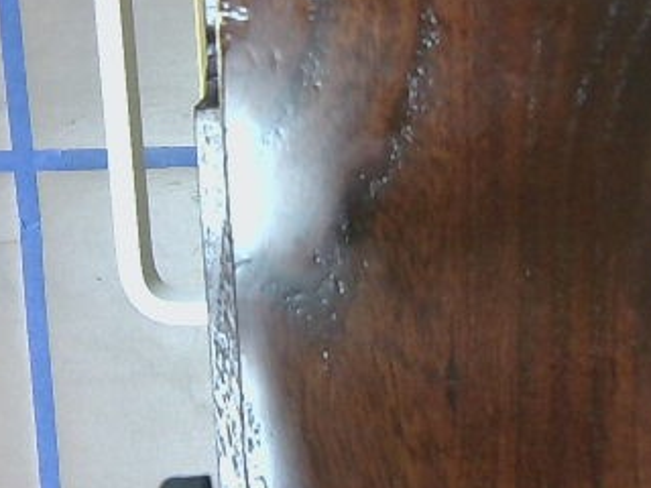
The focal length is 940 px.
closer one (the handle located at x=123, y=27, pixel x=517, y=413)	Pixel x=517, y=413
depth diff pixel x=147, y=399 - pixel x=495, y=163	255 millimetres
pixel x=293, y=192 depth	232 millimetres
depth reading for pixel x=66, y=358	479 millimetres
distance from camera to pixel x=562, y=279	229 millimetres
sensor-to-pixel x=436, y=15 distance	218 millimetres
